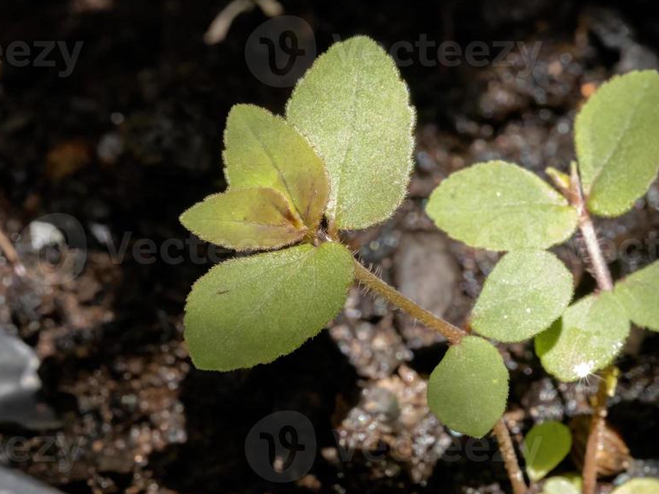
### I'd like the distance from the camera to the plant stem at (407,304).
Roughly 174 mm.

